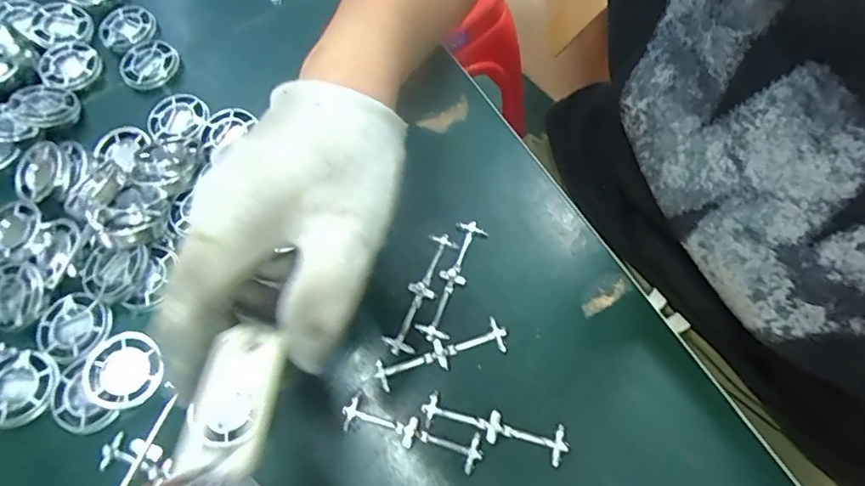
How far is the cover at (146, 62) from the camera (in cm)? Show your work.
Opposite edges: (118, 65), (180, 65)
Actual size ≈ 4.4 cm
Size in the image = 180 - 118 = 62 px
Focal length ≈ 520 px
Distance = focal length · actual size / size in the image = 520 · 4.4 / 62 = 36.9 cm
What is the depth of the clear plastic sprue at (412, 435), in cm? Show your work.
Opposite edges: (344, 406), (482, 458)
Actual size ≈ 7.3 cm
Size in the image = √((482 - 344)² + (458 - 406)²) = 147 px
Distance = focal length · actual size / size in the image = 520 · 7.3 / 147 = 25.8 cm
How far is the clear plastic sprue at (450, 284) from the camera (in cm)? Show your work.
Opposite edges: (477, 223), (428, 341)
Actual size ≈ 7.1 cm
Size in the image = √((477 - 428)² + (341 - 223)²) = 128 px
Distance = focal length · actual size / size in the image = 520 · 7.1 / 128 = 28.8 cm
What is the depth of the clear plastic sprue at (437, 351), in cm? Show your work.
Opposite edges: (373, 376), (507, 331)
Actual size ≈ 7.4 cm
Size in the image = √((507 - 373)² + (376 - 331)²) = 141 px
Distance = focal length · actual size / size in the image = 520 · 7.4 / 141 = 27.3 cm
